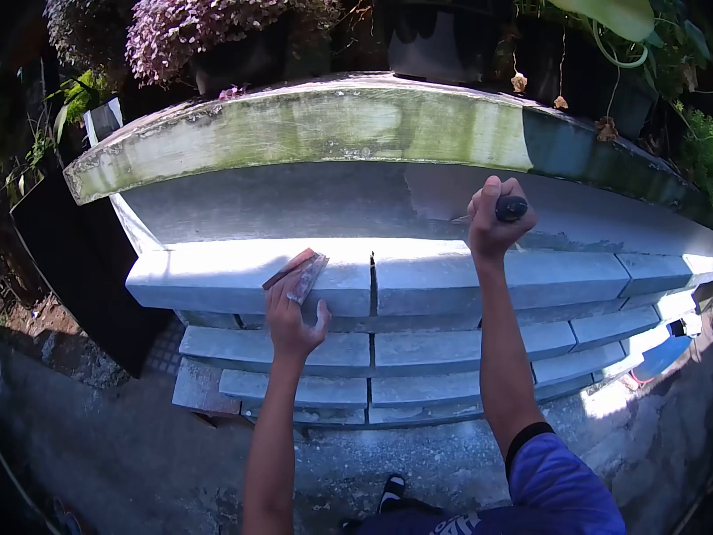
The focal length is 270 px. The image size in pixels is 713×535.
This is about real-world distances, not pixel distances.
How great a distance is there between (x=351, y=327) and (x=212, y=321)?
36.9cm

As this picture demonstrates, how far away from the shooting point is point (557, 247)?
1.456ft

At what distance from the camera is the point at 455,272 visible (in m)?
0.426

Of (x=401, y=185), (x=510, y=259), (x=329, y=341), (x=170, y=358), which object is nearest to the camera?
(x=401, y=185)

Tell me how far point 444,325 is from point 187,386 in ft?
4.183

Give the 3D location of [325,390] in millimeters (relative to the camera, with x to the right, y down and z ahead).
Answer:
(-99, 387, 798)

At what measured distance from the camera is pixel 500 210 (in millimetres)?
250

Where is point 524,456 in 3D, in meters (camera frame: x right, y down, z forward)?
(0.197, 0.226, 0.222)

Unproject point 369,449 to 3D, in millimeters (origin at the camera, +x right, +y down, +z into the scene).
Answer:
(57, 980, 1236)

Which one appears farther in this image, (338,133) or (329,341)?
(329,341)

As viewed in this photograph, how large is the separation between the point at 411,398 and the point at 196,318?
0.682 m

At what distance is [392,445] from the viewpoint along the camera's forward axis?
1.248 meters

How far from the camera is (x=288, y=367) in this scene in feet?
1.247

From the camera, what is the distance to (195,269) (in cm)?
44.0

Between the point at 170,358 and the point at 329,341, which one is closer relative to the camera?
the point at 329,341

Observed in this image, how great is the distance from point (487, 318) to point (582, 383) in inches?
49.71

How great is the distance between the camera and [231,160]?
0.861ft

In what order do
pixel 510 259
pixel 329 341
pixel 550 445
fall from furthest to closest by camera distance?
pixel 329 341 → pixel 510 259 → pixel 550 445

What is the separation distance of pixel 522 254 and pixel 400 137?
1.177 feet

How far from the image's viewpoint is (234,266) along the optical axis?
448 millimetres

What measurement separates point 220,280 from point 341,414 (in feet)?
2.646

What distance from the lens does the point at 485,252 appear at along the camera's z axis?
11.65 inches
